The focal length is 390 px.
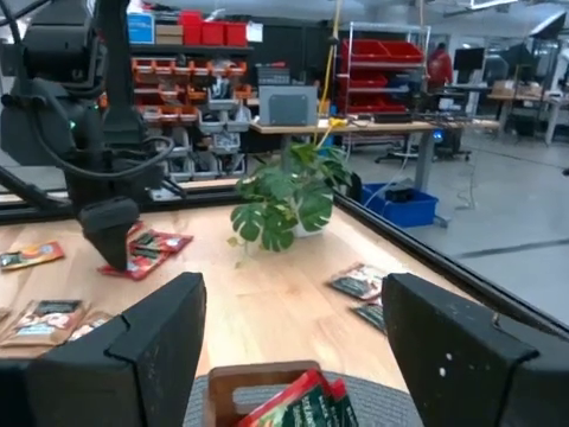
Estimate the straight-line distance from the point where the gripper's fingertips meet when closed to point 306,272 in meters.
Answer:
0.382

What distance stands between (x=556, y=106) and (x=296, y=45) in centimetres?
327.2

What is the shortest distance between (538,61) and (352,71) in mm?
2419

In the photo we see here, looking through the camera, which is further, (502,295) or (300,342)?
(502,295)

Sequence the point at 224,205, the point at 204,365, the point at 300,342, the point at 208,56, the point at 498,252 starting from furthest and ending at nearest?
the point at 498,252, the point at 208,56, the point at 224,205, the point at 300,342, the point at 204,365

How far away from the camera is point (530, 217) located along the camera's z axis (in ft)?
10.347

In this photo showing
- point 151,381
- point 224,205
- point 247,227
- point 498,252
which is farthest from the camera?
point 498,252

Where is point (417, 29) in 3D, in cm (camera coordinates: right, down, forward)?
(163.3, -227.5, 484.3)

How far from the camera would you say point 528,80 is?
16.174ft

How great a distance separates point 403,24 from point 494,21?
45.15 inches

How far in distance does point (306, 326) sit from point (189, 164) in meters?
2.047

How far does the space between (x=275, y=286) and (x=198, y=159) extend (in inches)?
78.74

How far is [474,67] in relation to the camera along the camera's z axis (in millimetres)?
4778

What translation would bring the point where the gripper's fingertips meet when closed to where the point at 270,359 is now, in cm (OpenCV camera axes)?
(-1.5, 10.9, 22.4)

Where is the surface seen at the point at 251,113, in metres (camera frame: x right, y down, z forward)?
(-0.211, -0.634, 2.424)

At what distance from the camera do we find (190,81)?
2.143 meters

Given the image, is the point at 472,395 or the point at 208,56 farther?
the point at 208,56

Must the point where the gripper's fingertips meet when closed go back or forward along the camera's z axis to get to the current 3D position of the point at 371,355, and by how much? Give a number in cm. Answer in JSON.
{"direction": "forward", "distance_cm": 23.9}

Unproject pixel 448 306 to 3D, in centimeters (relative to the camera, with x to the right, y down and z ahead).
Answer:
(3.4, 1.9, 8.1)

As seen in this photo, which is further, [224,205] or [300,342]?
[224,205]

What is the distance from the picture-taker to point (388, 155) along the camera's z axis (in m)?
4.320

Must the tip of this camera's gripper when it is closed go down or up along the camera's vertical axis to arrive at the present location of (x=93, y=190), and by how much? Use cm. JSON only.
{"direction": "up", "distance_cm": 4.5}

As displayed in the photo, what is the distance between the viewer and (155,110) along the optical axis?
214.0 cm

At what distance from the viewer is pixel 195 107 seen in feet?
7.172

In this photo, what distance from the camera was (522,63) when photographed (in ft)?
16.002

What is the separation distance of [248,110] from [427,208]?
1.469m

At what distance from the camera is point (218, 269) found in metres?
0.484
